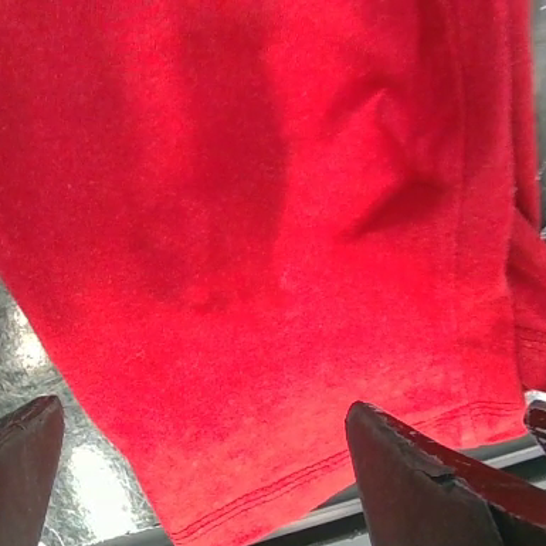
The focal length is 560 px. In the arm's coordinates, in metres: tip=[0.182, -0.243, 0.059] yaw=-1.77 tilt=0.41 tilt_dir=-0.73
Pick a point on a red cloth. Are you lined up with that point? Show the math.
Red cloth: pixel (253, 213)
Where the gripper would land: (181, 346)
Error right in the image ≈ 0.023 m
Error up in the image ≈ 0.043 m
Image right, in the arm's axes = (cos(yaw), sin(yaw)) = (cos(-1.77), sin(-1.77)) = (-0.198, -0.980)
Image up, in the arm's axes = (-sin(yaw), cos(yaw)) = (0.980, -0.198)
Move = error right * image right + error up * image up = 0.023 * (-0.198, -0.980) + 0.043 * (0.980, -0.198) = (0.038, -0.031) m
Target = tip + move = (0.182, -0.243) + (0.038, -0.031) = (0.220, -0.274) m
Distance to move = sqrt(0.038^2 + (-0.031)^2) = 0.049 m
Lined up (within 0.02 m)? 0.049 >= 0.02, so no
